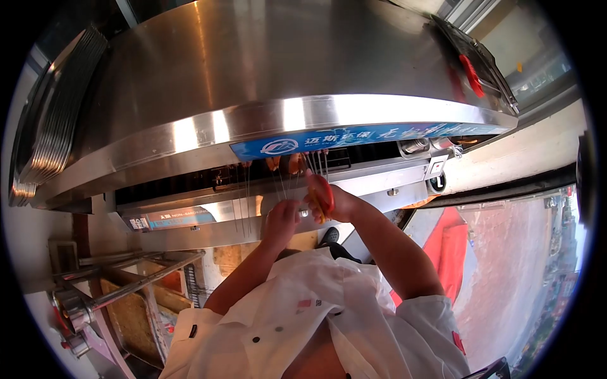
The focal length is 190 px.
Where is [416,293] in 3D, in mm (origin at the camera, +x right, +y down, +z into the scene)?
(240, 227, 284)

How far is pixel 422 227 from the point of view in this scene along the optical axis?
170.4cm

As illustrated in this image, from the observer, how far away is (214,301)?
355mm

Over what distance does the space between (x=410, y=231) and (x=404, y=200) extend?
41.31 inches

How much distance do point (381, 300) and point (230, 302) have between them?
0.342m

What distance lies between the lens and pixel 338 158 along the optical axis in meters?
0.611

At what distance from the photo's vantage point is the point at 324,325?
0.759ft

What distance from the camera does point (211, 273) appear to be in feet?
4.665

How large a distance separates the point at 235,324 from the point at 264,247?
203 mm

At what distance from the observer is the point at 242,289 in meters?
0.376

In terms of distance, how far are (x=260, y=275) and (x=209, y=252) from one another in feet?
4.147

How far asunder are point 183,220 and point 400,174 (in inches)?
31.79

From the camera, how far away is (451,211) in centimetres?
181.4

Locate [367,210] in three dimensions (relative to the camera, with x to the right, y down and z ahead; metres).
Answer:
(0.141, 0.059, 0.369)

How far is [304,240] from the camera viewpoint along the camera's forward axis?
1.459m

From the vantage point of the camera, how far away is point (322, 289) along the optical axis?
331 millimetres

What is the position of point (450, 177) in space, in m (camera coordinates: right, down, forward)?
(1.143, -0.023, 1.111)
